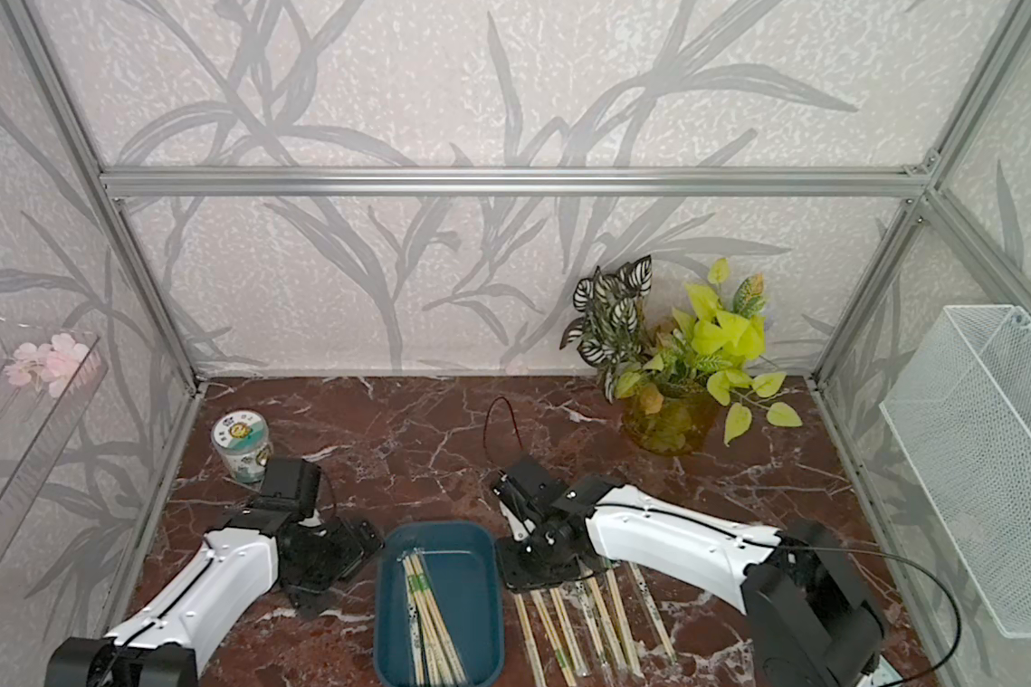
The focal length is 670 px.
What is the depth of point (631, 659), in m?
0.890
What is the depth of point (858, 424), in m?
1.190
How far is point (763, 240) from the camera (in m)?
1.065
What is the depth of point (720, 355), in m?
0.931
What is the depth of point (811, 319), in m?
1.186
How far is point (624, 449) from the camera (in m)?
1.128
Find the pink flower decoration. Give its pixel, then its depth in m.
(62, 362), 0.772 m
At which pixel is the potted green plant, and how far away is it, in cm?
(666, 376), 98.0 cm
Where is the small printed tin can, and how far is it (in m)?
(240, 437), 1.032 m
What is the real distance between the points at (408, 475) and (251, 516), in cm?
44.6
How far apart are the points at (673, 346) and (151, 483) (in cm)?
88.0
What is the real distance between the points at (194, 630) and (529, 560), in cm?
40.8
